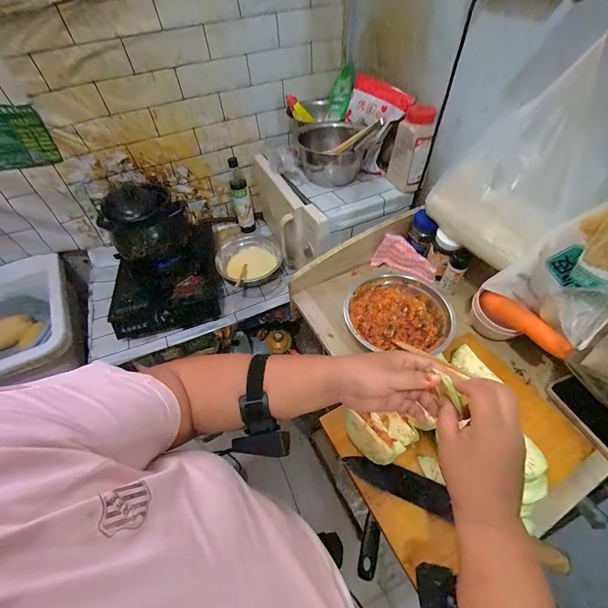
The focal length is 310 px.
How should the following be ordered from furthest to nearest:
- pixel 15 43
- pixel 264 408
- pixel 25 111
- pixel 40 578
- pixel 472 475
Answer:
pixel 25 111, pixel 15 43, pixel 264 408, pixel 472 475, pixel 40 578

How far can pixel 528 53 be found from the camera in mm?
524

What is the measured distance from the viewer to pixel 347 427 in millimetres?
499

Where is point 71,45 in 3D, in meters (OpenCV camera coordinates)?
(-0.506, -0.562, 0.677)

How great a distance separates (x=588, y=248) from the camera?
0.44m

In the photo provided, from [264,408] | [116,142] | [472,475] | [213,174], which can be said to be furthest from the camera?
[213,174]

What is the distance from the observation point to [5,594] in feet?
0.48

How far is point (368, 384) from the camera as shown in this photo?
1.213 feet

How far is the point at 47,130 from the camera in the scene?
0.76 metres

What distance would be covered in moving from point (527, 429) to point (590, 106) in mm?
487

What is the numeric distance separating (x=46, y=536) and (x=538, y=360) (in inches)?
29.07

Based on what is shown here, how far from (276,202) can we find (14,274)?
2.757 feet

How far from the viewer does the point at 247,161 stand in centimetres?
104.8

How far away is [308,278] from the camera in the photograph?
0.71 meters

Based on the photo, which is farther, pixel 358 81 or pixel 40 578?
pixel 358 81

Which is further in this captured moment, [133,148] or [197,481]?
[133,148]

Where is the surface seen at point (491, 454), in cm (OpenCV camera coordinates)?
(17.5, 14.1, 29.0)

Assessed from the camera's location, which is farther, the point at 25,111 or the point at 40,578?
the point at 25,111

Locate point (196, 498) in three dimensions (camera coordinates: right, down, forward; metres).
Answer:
(-0.098, 0.177, 0.284)

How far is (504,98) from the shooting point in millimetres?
585

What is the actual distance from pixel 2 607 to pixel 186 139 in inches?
39.89

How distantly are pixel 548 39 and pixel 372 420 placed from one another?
66.8cm

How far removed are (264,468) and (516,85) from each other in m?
1.01
